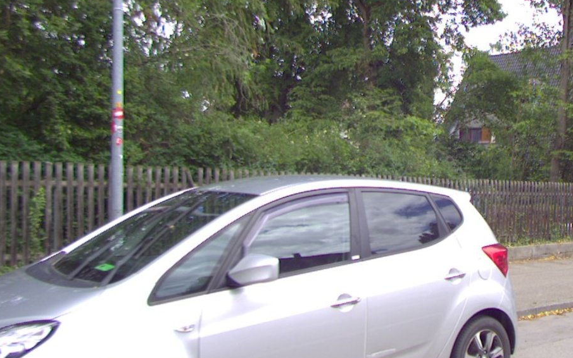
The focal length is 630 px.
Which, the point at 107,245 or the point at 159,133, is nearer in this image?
the point at 107,245

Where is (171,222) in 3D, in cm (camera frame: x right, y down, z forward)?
(-62, 24, 371)

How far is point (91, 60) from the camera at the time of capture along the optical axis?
8.57 meters

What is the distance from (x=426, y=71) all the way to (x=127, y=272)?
95.0 feet

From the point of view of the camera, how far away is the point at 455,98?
1002 inches

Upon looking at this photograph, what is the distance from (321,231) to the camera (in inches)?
169

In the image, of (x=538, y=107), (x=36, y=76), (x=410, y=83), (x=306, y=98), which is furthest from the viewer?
(x=306, y=98)

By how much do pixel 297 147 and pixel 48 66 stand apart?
3499 millimetres

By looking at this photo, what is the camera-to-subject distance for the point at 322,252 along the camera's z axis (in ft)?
13.6

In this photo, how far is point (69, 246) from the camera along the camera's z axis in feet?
14.5

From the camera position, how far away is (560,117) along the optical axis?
62.0 ft

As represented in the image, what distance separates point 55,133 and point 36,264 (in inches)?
156

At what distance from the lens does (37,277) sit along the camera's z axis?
3565mm

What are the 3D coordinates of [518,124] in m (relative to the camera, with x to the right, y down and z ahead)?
(8.48, -1.91, 21.95)

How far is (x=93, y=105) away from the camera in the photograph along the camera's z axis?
7.97m

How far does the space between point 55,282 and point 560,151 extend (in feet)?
59.8

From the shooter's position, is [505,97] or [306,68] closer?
[505,97]

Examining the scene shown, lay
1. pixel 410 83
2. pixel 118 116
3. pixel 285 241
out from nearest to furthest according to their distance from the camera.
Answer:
1. pixel 285 241
2. pixel 118 116
3. pixel 410 83

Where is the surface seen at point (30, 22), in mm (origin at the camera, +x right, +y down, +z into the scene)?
(-2699, -1627, 7417)

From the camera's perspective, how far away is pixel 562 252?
11.6 metres

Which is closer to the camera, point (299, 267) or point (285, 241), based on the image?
point (299, 267)

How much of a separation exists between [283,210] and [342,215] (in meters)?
0.56

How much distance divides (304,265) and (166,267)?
1.08 m
